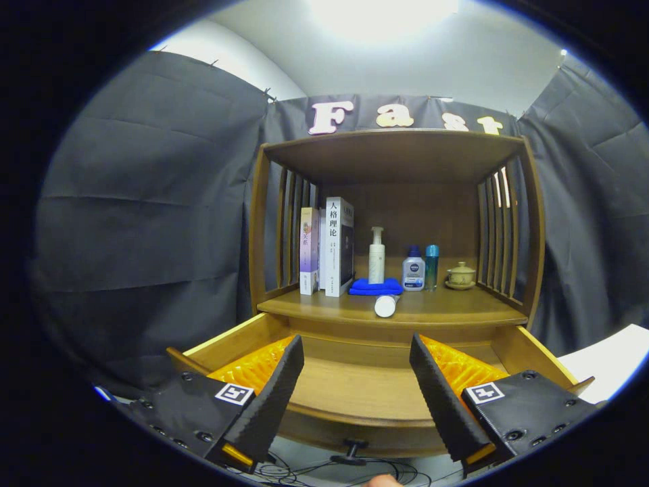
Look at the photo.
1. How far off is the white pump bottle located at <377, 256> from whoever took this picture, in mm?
599 millimetres
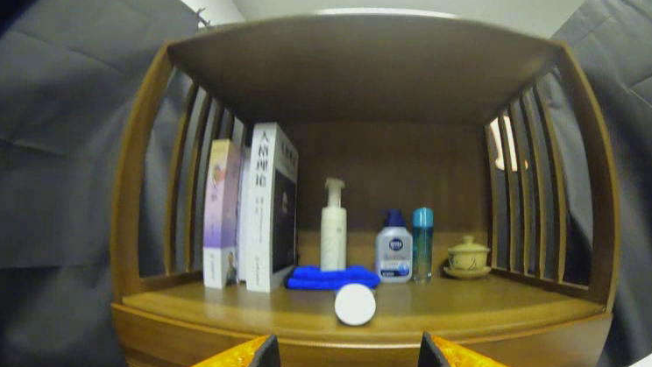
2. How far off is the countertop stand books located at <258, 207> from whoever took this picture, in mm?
394 millimetres
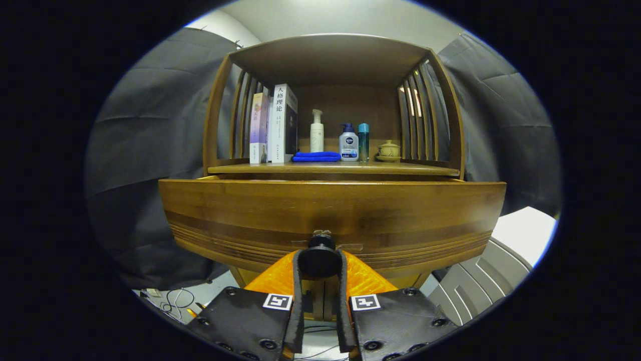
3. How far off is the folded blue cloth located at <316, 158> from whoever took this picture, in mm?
458 millimetres
